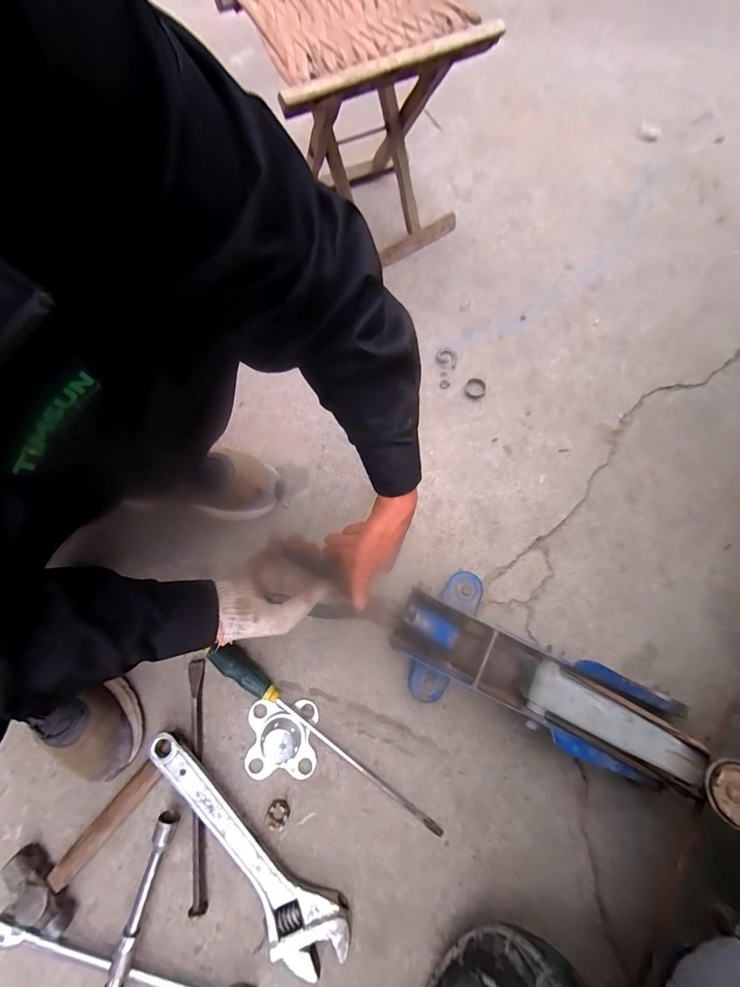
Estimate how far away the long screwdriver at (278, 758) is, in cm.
50.3
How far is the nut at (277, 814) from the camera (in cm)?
48.4
